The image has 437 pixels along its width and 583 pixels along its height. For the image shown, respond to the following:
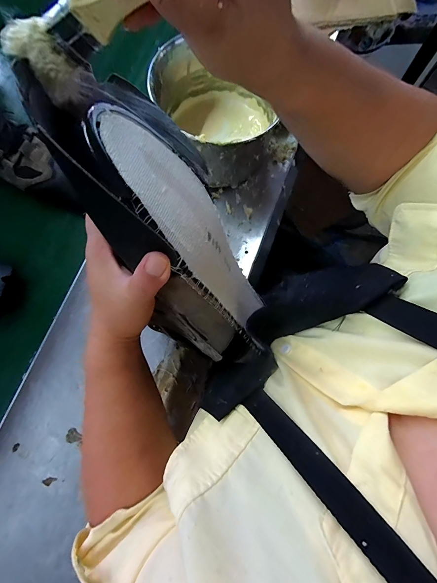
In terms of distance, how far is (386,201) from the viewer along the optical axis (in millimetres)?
274

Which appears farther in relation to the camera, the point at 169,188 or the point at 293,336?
the point at 293,336

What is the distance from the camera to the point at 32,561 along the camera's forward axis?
0.339 meters

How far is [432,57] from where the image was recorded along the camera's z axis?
1034 mm

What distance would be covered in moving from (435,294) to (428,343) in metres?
0.039

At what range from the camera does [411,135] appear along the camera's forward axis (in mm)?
238

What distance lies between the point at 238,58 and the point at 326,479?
240 millimetres

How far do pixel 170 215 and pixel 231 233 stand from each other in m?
0.244

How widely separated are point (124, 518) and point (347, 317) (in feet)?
0.797

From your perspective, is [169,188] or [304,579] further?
[169,188]

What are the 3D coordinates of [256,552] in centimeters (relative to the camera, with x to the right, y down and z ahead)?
(2.1, 14.3, 15.6)

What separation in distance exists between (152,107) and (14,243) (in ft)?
1.299

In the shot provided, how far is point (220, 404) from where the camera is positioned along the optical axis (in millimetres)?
244

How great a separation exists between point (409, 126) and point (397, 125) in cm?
1.4

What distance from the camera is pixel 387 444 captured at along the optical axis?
0.513 feet

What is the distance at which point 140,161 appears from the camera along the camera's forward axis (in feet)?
0.638

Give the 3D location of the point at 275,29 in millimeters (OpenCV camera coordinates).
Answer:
(30, -138, 150)

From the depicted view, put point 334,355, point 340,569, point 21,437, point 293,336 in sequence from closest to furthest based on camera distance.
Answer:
point 340,569
point 334,355
point 293,336
point 21,437

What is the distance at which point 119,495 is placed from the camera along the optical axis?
0.236 m

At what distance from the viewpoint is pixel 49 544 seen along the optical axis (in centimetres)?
34.4

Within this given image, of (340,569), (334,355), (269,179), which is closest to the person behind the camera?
(340,569)

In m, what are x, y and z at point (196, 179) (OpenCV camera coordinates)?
(-0.019, -0.096, 0.243)
